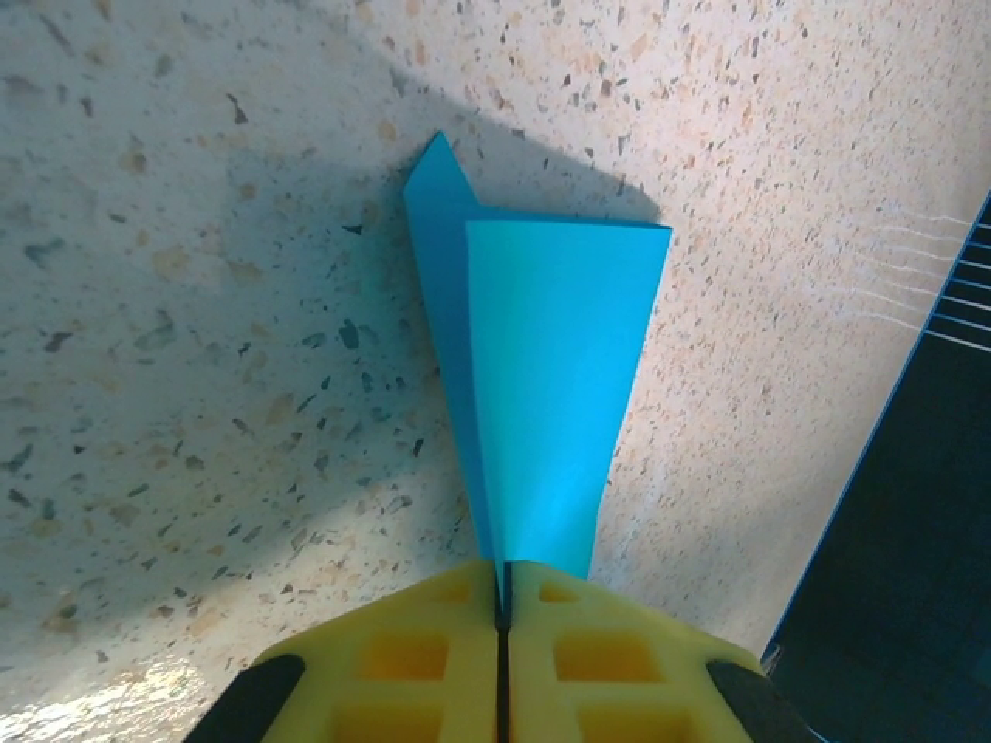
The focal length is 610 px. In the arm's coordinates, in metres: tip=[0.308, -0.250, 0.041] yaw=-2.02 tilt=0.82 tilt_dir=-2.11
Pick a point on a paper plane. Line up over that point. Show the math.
Paper plane: pixel (542, 387)
Where the gripper would land: (384, 498)
Error right in the picture ≈ 0.034 m
Error up in the picture ≈ 0.013 m
Picture right, in the arm's axes = (cos(yaw), sin(yaw)) = (cos(-2.02), sin(-2.02)) = (-0.434, -0.901)
Picture up, in the arm's axes = (-sin(yaw), cos(yaw)) = (0.901, -0.434)
Move = error right × picture right + error up × picture up = 0.034 × (-0.434, -0.901) + 0.013 × (0.901, -0.434) = (-0.003, -0.036) m
Goal = tip + move = (0.308, -0.250) + (-0.003, -0.036) = (0.305, -0.286) m
Distance to move = √((-0.003)² + (-0.036)²) = 0.036 m
Already lined up (within 0.02 m)? 0.036 ≥ 0.02, so no
